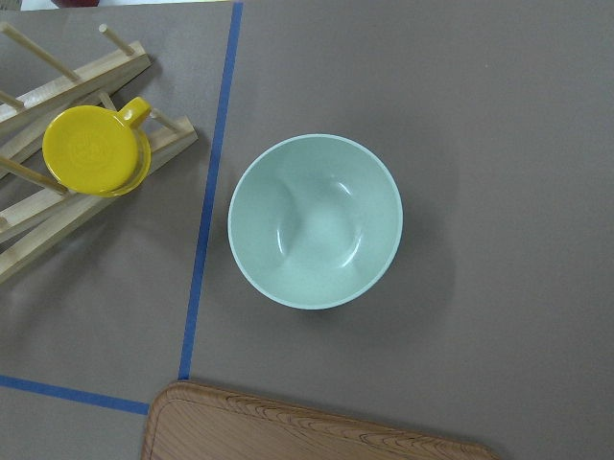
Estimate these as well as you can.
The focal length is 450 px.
Please give distance of point column 448, row 77 from point column 121, row 131. In centimetres, please. Return JSON. -> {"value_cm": 27.5}
Determine the distance from point column 514, row 390 to point column 515, row 41. In centimetres, please. Return JSON. -> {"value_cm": 28.8}
How far into the scene is point column 514, row 390, counting from the camera? In centimetres, please. Return JSON. -> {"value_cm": 34.1}
